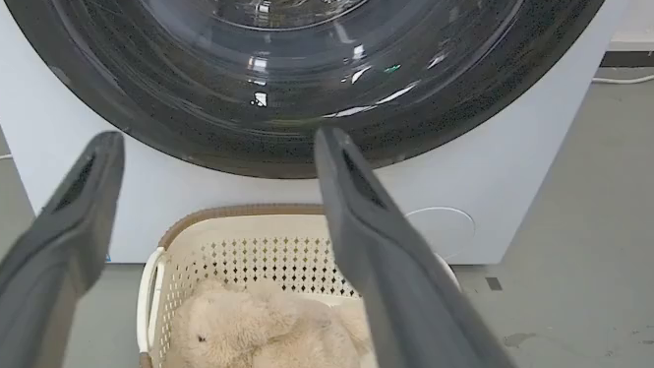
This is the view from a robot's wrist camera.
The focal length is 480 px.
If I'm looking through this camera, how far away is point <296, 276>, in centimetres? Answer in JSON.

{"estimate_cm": 63}

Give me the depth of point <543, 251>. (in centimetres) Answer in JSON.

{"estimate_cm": 78}

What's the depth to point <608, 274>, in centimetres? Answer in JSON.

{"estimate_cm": 76}

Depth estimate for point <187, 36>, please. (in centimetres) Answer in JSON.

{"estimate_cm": 43}

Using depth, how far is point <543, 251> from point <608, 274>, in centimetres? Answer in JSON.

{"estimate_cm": 8}

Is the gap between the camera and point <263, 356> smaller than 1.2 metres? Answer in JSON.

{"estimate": true}

